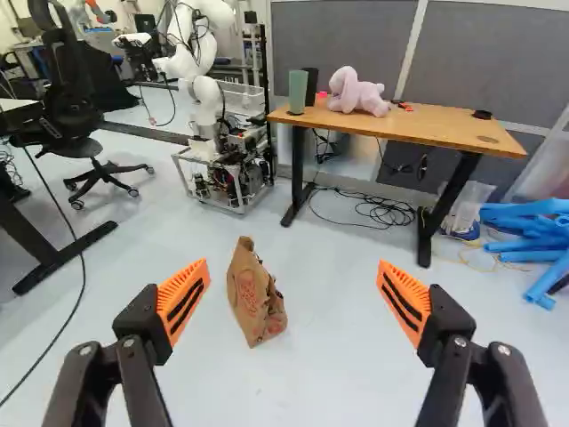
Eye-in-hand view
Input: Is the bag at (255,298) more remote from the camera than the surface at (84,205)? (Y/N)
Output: N
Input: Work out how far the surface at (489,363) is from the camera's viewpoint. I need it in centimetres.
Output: Maybe 9.8 centimetres.
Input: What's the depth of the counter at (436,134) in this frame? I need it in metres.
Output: I'd say 0.864 metres.
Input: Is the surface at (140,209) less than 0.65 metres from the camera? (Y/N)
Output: N
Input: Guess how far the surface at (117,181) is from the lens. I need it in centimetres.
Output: Around 170.7 centimetres.
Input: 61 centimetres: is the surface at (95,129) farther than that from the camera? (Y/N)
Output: Y
